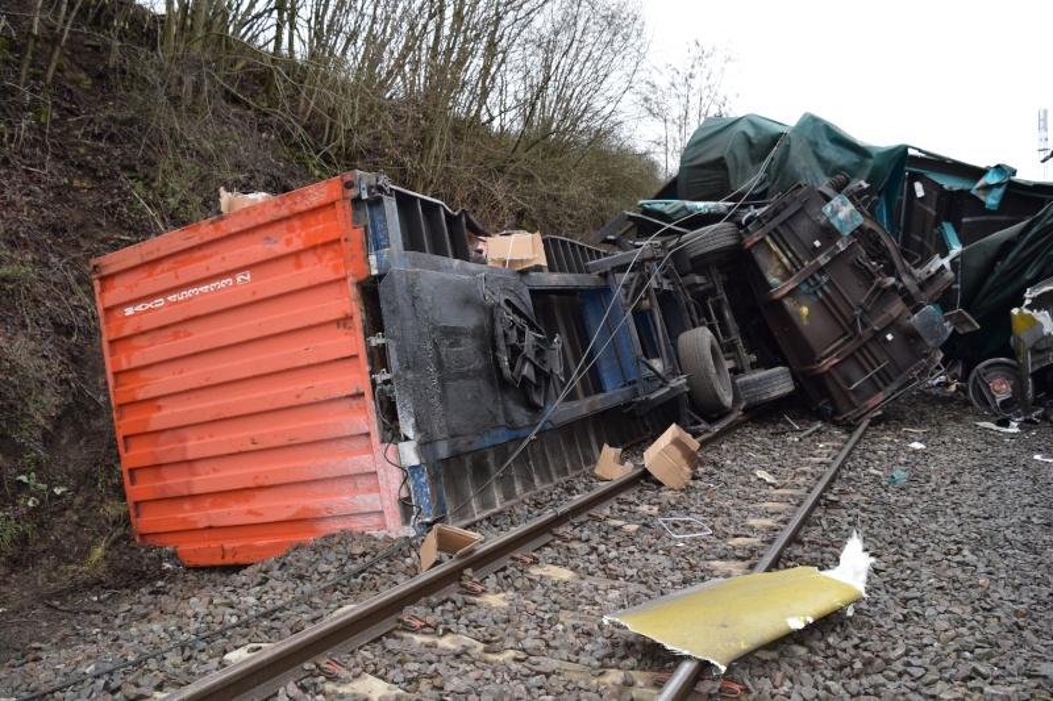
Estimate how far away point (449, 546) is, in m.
3.830
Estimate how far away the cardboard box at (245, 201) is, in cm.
533.2
